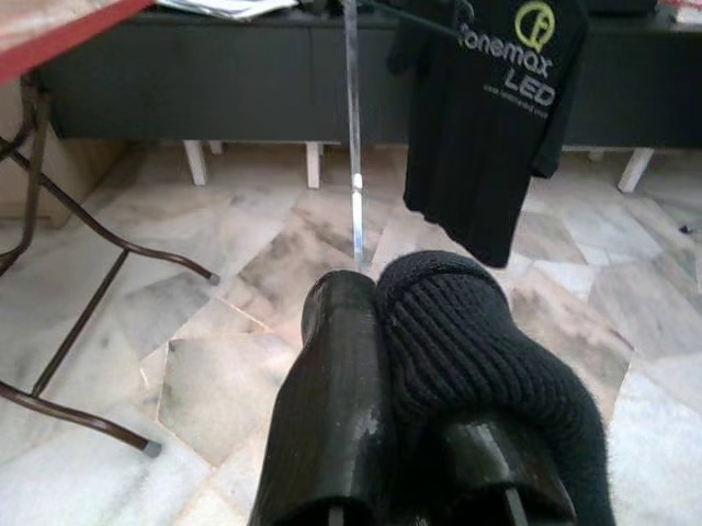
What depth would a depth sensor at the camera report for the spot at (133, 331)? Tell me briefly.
103.7 centimeters or so.
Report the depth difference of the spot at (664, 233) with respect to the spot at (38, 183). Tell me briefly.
Around 51.2 centimeters deeper.
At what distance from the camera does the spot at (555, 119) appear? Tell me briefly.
Depth: 74.5 centimeters.
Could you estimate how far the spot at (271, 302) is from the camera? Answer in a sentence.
That's 112.4 centimeters.
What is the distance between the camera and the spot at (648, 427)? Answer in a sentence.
I'd say 89.0 centimeters.
